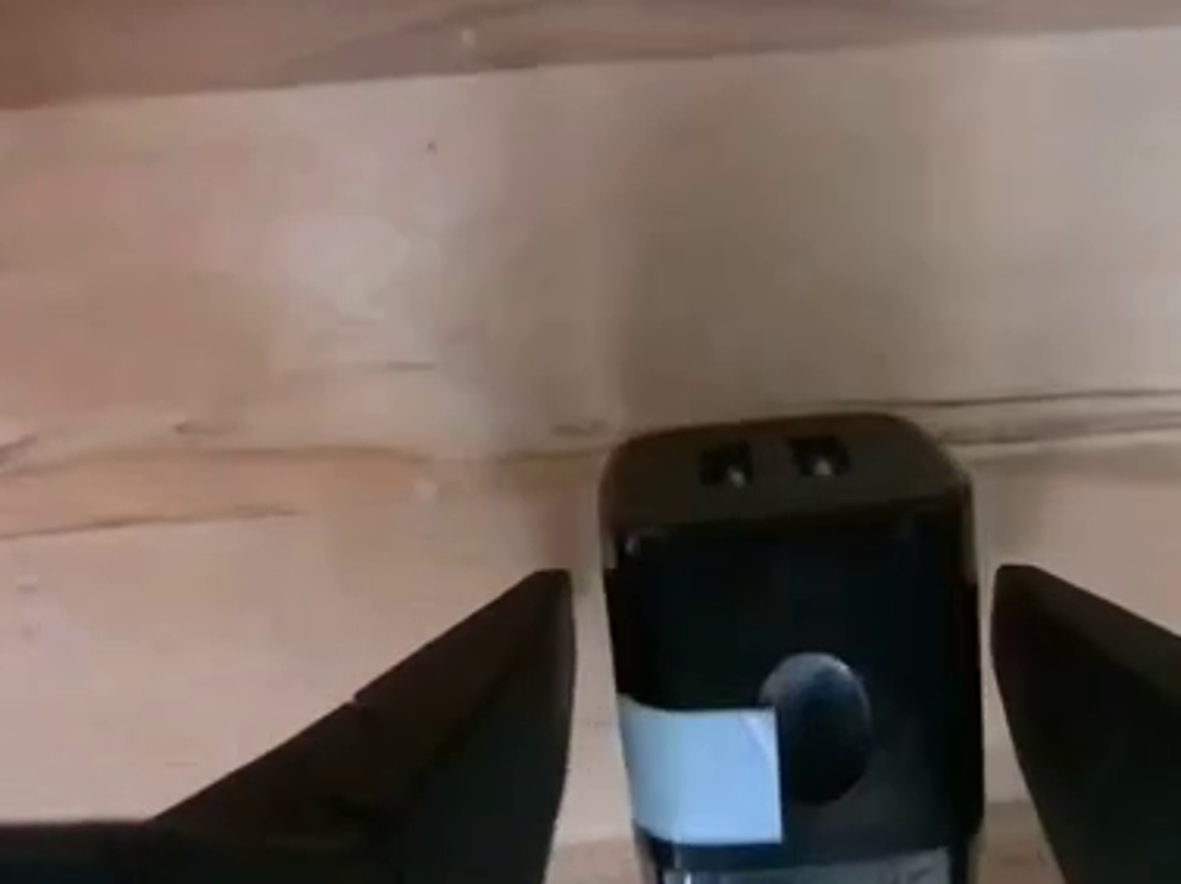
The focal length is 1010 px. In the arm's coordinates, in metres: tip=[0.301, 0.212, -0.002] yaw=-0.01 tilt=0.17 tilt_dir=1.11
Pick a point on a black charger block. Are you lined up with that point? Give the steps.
Black charger block: pixel (788, 663)
Where the gripper would land: (811, 607)
Error right in the picture ≈ -0.006 m
Error up in the picture ≈ 0.005 m (measured in the arm's xy plane; from this camera angle, the point appears below the landing spot)
Picture right, in the arm's axes = (cos(yaw), sin(yaw)) = (cos(-0.01), sin(-0.01)) = (1.000, -0.010)
Picture up, in the arm's axes = (-sin(yaw), cos(yaw)) = (0.010, 1.000)
Move = error right × picture right + error up × picture up = -0.006 × (1.000, -0.010) + 0.005 × (0.010, 1.000) = (-0.006, 0.005) m
New position = tip + move = (0.301, 0.212) + (-0.006, 0.005) = (0.295, 0.217) m
Distance to move = √((-0.006)² + 0.005²) = 0.008 m
Lined up (within 0.02 m)? 0.008 < 0.02, so yes
